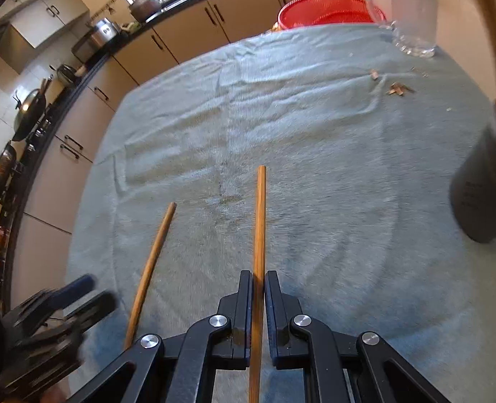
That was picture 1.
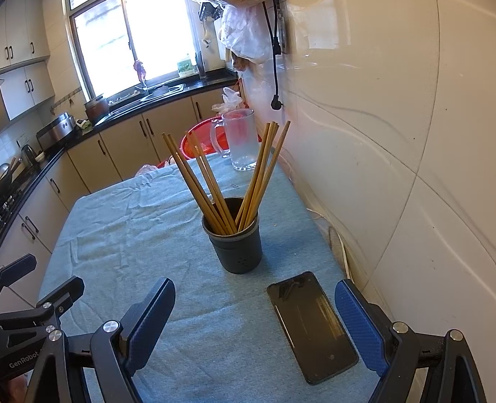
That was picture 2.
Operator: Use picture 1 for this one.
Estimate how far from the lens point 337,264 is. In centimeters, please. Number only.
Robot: 15
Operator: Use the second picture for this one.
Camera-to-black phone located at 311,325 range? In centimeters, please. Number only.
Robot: 26
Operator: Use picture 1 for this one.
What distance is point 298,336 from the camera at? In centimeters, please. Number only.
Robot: 7
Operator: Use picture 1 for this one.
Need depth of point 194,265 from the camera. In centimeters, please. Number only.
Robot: 19
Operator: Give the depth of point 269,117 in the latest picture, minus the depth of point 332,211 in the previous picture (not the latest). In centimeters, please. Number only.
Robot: 75
